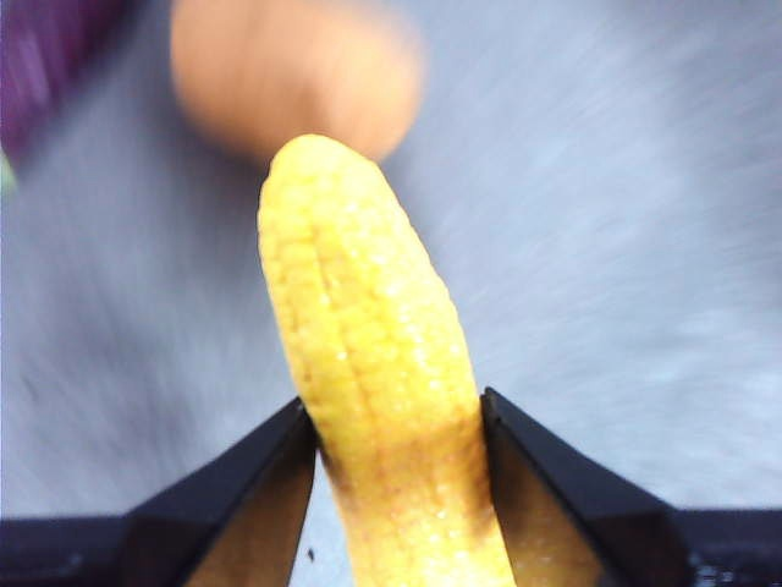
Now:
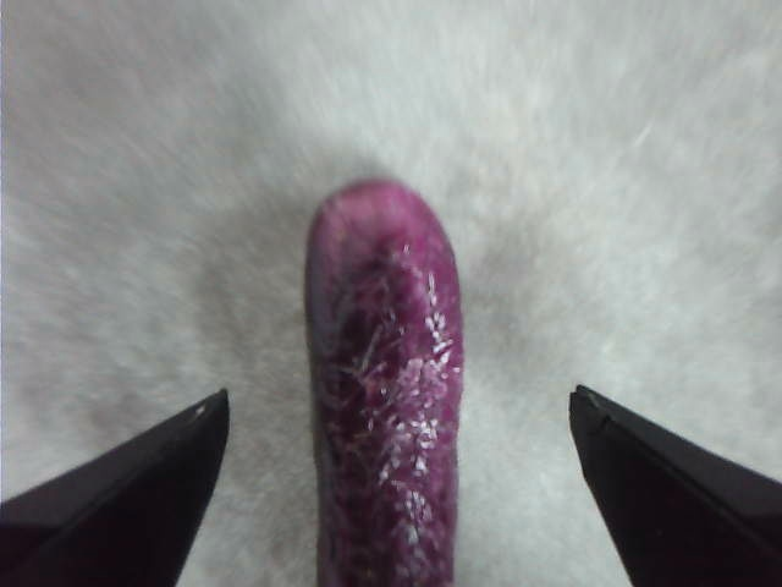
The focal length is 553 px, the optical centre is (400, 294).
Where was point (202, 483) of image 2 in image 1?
on the gripper
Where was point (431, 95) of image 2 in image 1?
out of view
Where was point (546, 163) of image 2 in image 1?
out of view
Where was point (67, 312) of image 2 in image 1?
out of view
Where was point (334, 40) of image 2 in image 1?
out of view
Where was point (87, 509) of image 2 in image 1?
on the gripper
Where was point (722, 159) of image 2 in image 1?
out of view
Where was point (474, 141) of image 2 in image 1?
out of view
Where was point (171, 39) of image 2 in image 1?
out of view
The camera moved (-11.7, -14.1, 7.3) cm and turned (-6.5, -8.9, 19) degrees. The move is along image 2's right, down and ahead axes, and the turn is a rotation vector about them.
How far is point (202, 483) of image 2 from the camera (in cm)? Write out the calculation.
In image 1: it moves with the camera, so can't triangulate
Estimated depth ≈ 11.6 cm
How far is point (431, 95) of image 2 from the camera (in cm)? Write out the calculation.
In image 1: out of view, so can't triangulate
Estimated depth ≈ 18.3 cm
